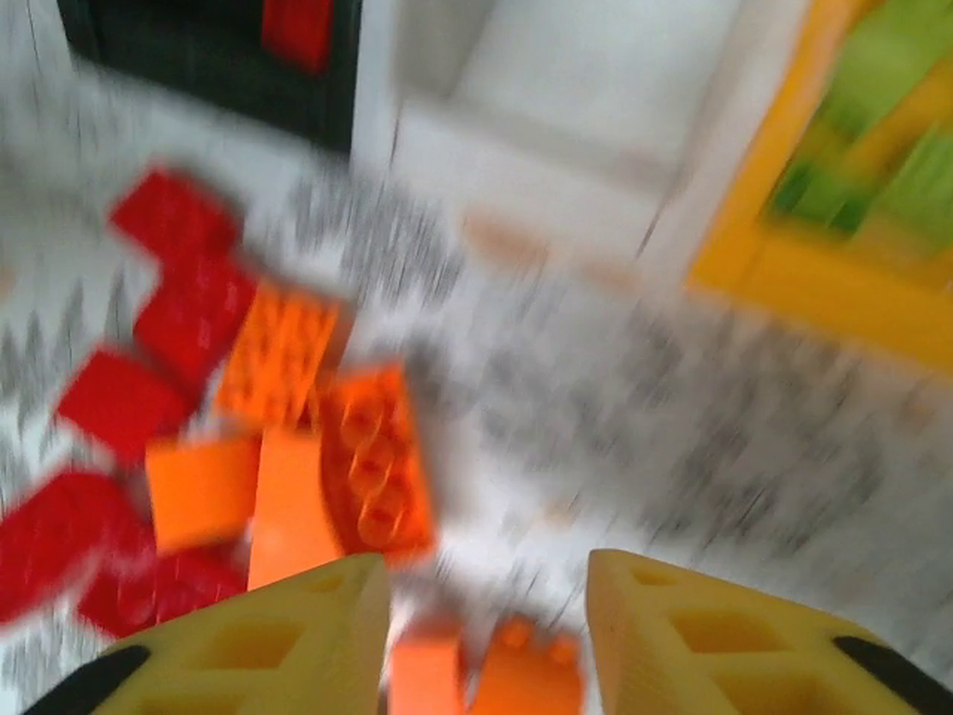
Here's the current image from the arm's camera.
As seen in the photo, from the gripper the orange brick near (x=527, y=678) is off to the right.
To line up with the gripper, the white container near (x=590, y=125) must be moved to the left in this image.
